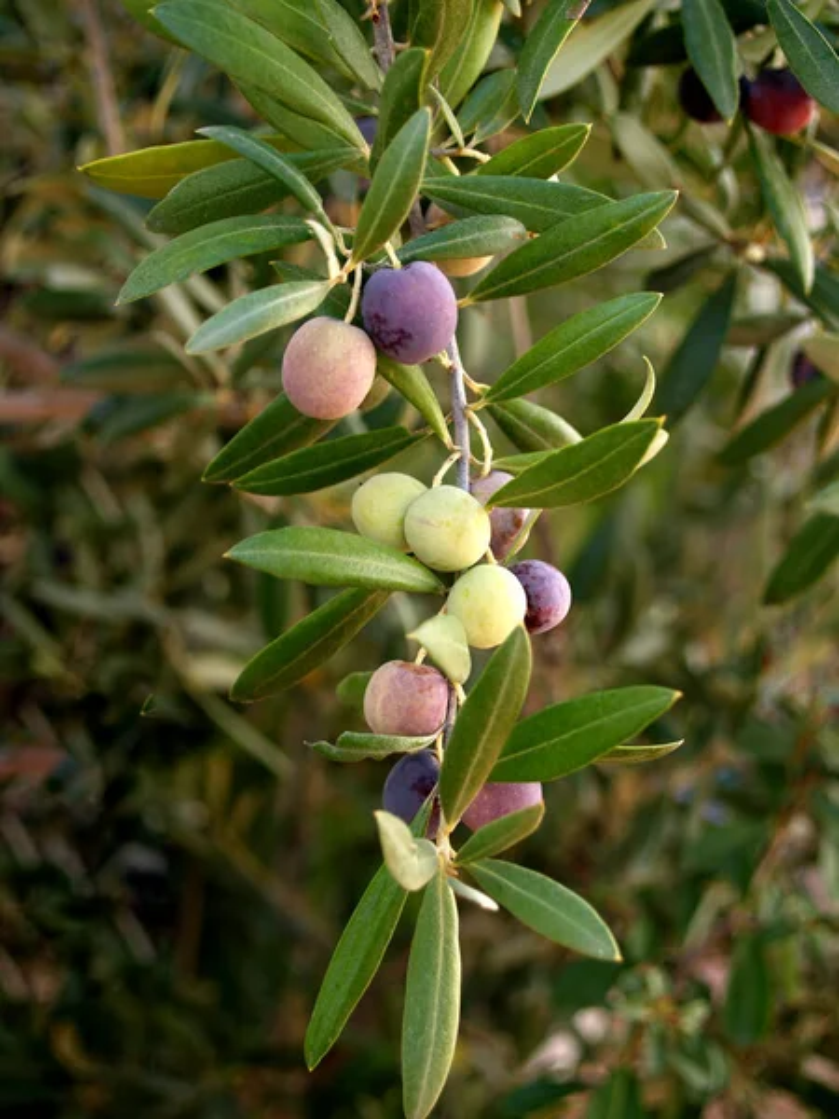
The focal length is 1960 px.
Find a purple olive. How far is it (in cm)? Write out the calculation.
Pixel: (409, 312)
Endpoints: (399, 269), (420, 360)
Size in the image = sqrt((420 - 399)^2 + (360 - 269)^2) = 93 px
True size ≈ 1.7 cm
Distance = focal length * true size / size in the image = 1960 * 1.7 / 93 = 35.8 cm
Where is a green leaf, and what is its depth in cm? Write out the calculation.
Pixel: (357, 957)
Endpoints: (308, 1065), (427, 806)
Size in the image = sqrt((427 - 308)^2 + (1065 - 806)^2) = 285 px
True size ≈ 5.3 cm
Distance = focal length * true size / size in the image = 1960 * 5.3 / 285 = 36.4 cm
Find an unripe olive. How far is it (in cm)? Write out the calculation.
Pixel: (329, 368)
Endpoints: (317, 418), (340, 321)
Size in the image = sqrt((340 - 317)^2 + (418 - 321)^2) = 100 px
True size ≈ 1.8 cm
Distance = focal length * true size / size in the image = 1960 * 1.8 / 100 = 35.3 cm
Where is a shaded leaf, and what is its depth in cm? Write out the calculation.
Pixel: (334, 560)
Endpoints: (233, 545), (439, 579)
Size in the image = sqrt((439 - 233)^2 + (579 - 545)^2) = 209 px
True size ≈ 3.8 cm
Distance = focal length * true size / size in the image = 1960 * 3.8 / 209 = 35.6 cm
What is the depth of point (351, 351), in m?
0.361
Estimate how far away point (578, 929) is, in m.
0.355
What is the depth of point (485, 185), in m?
0.395
